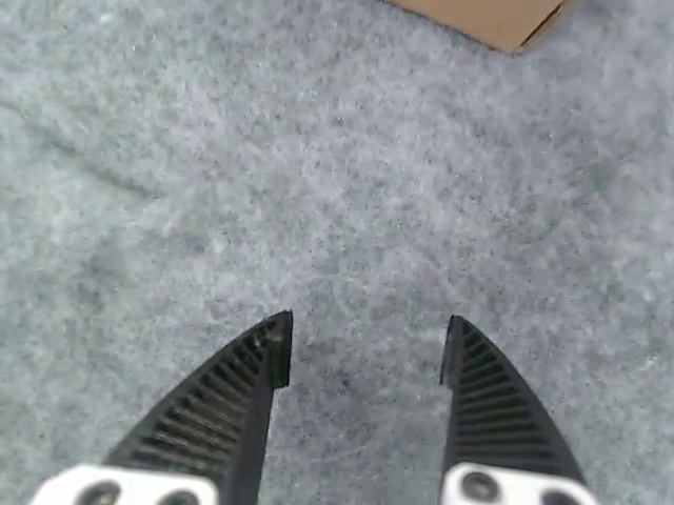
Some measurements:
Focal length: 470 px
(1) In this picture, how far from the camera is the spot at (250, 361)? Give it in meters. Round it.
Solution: 0.11 meters
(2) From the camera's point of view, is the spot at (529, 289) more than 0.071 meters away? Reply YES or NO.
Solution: YES
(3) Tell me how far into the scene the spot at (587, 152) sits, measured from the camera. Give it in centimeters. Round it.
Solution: 15 centimeters
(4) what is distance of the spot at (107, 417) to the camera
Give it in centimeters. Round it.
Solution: 13 centimeters
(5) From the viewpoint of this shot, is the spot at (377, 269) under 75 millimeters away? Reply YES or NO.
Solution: NO
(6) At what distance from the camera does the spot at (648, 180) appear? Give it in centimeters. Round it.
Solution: 15 centimeters
